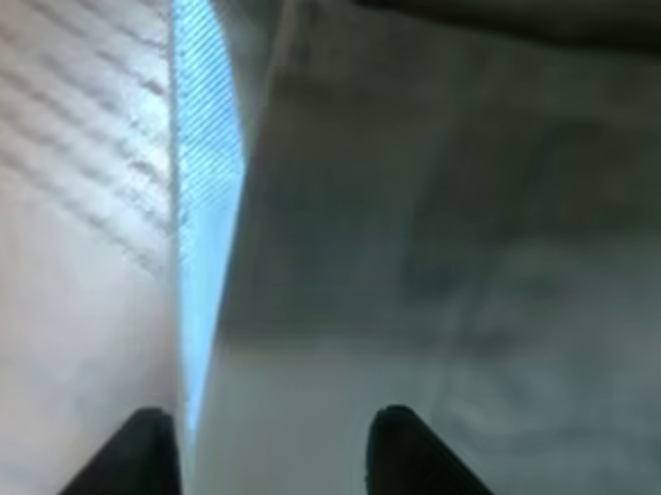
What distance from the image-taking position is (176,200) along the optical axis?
12.7 cm

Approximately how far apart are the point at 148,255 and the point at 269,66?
43 millimetres

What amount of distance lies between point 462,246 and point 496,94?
0.091 ft

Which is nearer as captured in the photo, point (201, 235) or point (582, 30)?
point (582, 30)

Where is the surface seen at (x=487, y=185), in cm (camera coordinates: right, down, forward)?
(2.5, -1.0, 12.2)

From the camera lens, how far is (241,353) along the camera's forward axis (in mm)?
144

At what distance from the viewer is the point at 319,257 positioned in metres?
0.132

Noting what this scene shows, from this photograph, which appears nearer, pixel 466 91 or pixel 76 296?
pixel 466 91

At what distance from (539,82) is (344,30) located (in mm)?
31

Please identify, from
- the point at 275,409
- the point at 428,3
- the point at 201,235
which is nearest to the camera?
the point at 428,3

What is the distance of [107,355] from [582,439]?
3.74 inches

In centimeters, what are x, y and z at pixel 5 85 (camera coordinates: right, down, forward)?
(-5.4, -2.7, 11.6)

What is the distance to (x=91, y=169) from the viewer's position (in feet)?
0.408

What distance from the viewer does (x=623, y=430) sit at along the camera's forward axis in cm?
14.9

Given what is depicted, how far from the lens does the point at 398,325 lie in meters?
0.139

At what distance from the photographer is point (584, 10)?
0.106 meters

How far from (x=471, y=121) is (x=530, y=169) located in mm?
13

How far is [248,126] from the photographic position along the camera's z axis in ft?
0.388

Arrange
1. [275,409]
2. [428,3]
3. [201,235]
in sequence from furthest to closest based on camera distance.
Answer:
[275,409] > [201,235] > [428,3]

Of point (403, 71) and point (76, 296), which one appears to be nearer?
point (403, 71)

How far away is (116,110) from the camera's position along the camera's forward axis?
4.64 inches

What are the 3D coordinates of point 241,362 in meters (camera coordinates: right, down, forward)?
(-0.018, 0.022, 0.146)
